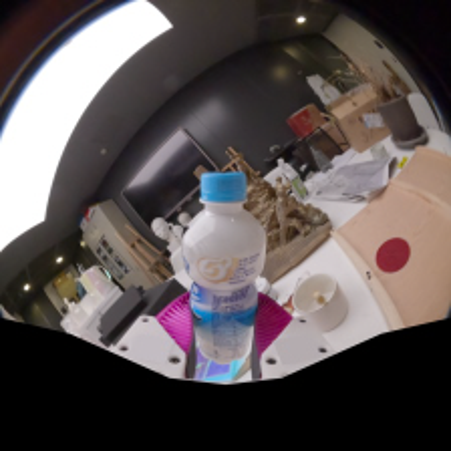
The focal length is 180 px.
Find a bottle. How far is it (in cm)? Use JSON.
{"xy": [224, 246], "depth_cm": 8.5}
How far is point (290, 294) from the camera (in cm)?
37.6
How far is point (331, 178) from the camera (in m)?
0.712
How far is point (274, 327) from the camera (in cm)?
8.7
